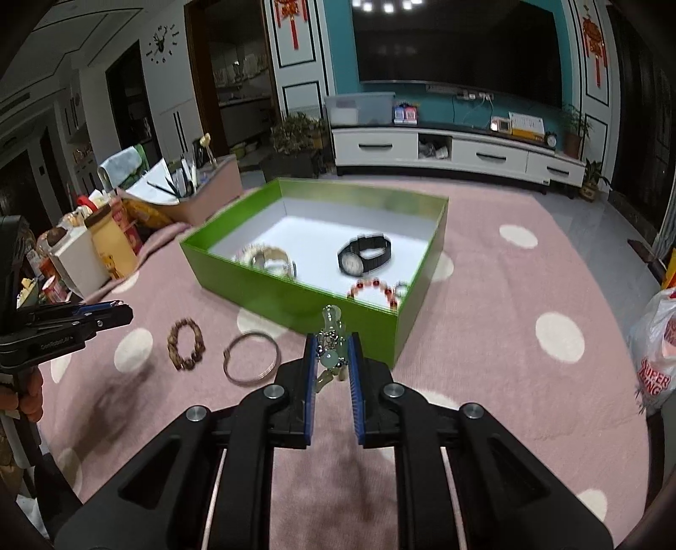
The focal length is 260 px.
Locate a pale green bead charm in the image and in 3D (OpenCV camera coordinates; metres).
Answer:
(331,354), at (-0.002, 0.038, 0.121)

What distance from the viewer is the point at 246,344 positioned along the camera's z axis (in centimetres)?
24.5

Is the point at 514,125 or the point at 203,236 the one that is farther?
the point at 514,125

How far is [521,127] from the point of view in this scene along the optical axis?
1.386 meters

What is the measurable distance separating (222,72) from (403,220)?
4452mm

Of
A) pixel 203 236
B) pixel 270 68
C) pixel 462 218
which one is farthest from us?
pixel 270 68

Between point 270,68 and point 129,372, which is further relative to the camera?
point 270,68

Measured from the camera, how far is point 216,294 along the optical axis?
1.014 ft

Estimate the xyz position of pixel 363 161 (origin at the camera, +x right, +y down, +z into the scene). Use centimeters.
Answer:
(21.0, -80.4, 173.0)

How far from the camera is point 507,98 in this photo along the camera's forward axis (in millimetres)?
1307

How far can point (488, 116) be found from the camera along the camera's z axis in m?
1.465

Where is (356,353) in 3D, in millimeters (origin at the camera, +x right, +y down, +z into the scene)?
(9, 32, 104)

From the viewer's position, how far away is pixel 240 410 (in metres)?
0.067

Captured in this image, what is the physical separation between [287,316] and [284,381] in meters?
0.154

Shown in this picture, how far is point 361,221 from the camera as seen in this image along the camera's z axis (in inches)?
14.78

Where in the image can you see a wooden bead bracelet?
(186,351)

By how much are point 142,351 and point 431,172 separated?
6.210 feet

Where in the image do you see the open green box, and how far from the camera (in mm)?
(295,302), 213 mm

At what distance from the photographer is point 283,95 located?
1762mm

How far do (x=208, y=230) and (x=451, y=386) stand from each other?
0.333 m
